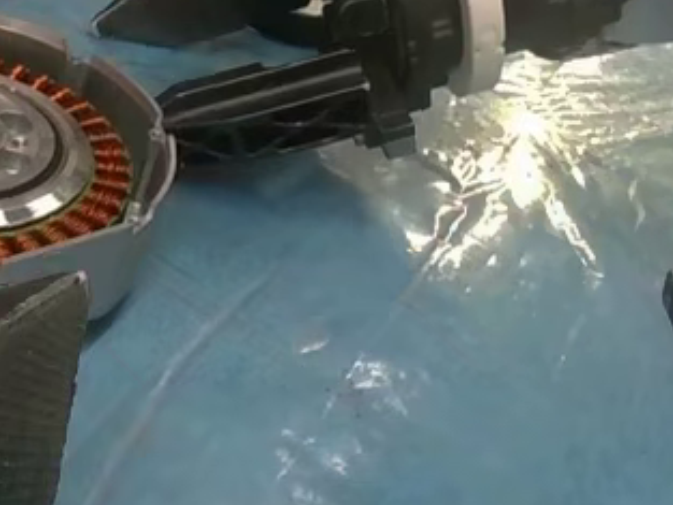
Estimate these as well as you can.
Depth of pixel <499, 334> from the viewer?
I'd estimate 24.6 centimeters.

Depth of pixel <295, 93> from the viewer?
I'd estimate 22.6 centimeters.

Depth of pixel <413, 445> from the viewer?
I'd estimate 20.1 centimeters.

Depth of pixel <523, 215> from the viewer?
I'd estimate 30.2 centimeters.

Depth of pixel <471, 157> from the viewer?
I'd estimate 32.0 centimeters.

